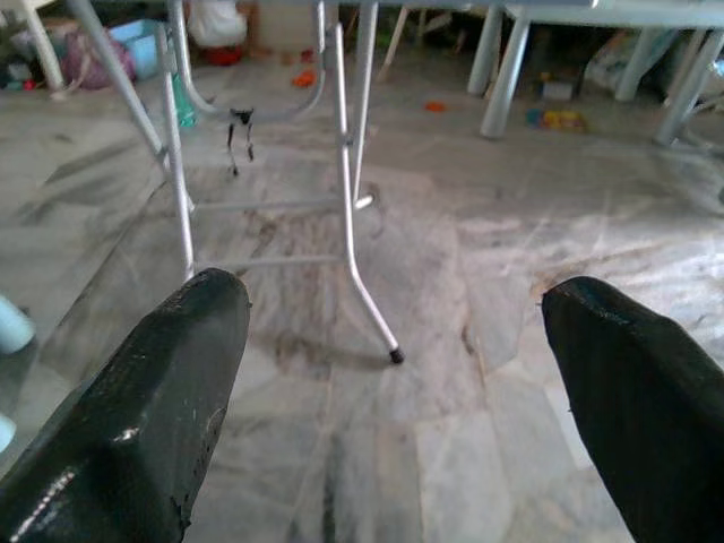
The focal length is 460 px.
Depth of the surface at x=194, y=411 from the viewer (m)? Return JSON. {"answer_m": 0.069}
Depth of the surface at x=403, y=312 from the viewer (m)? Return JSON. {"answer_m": 1.023}
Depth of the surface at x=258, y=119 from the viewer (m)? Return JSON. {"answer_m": 0.839}
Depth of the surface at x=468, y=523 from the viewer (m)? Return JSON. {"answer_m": 0.722}
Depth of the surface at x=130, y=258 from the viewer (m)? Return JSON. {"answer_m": 1.123}
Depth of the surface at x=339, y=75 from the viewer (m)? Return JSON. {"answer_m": 0.820}
